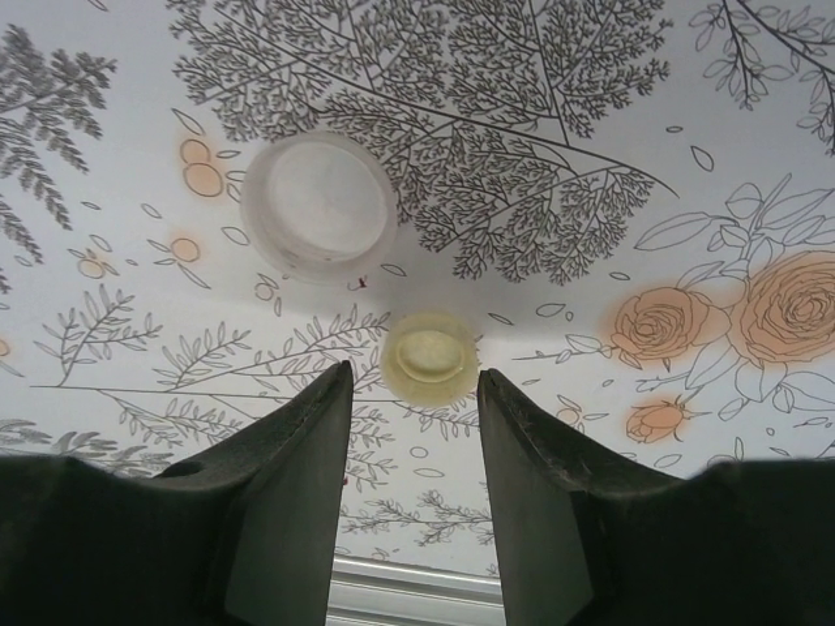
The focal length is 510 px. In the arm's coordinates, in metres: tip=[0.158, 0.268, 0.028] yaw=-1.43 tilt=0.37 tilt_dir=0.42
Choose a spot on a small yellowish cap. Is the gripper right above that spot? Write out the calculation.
Small yellowish cap: at (429, 352)
Going straight down, the gripper lands at: (419, 349)
Gap right in the image ≈ 0.003 m
Gap up in the image ≈ -0.001 m
Image right, in the arm's axes = (cos(yaw), sin(yaw)) = (cos(-1.43), sin(-1.43)) = (0.140, -0.990)
Image up, in the arm's axes = (-sin(yaw), cos(yaw)) = (0.990, 0.140)
Move = gap right × image right + gap up × image up = 0.003 × (0.140, -0.990) + (-0.001) × (0.990, 0.140) = (-0.001, -0.003) m
Goal = tip + move = (0.158, 0.268) + (-0.001, -0.003) = (0.157, 0.265) m
Distance to move = √((-0.001)² + (-0.003)²) = 0.003 m
Lined up (within 0.02 m)? 0.003 < 0.02, so yes
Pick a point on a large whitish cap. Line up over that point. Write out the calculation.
Large whitish cap: at (317, 205)
Going straight down, the gripper lands at: (419, 349)
Gap right in the image ≈ -0.028 m
Gap up in the image ≈ 0.045 m
Image right, in the arm's axes = (cos(yaw), sin(yaw)) = (cos(-1.43), sin(-1.43)) = (0.140, -0.990)
Image up, in the arm's axes = (-sin(yaw), cos(yaw)) = (0.990, 0.140)
Move = gap right × image right + gap up × image up = -0.028 × (0.140, -0.990) + 0.045 × (0.990, 0.140) = (0.041, 0.034) m
Goal = tip + move = (0.158, 0.268) + (0.041, 0.034) = (0.199, 0.302) m
Distance to move = √(0.041² + 0.034²) = 0.053 m
Lined up already (within 0.02 m)? 0.053 ≥ 0.02, so no
